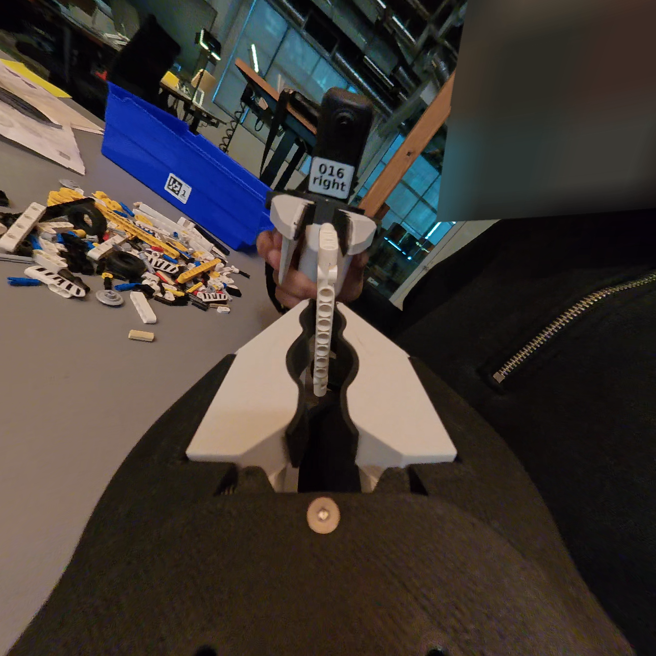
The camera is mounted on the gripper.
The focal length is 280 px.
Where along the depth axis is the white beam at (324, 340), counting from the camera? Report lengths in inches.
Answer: 5.1
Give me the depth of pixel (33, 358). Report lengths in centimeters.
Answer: 16.8
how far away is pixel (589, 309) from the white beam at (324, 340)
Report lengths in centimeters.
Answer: 17.3
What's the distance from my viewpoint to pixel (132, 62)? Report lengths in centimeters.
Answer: 171.0
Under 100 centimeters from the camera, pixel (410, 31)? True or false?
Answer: False.
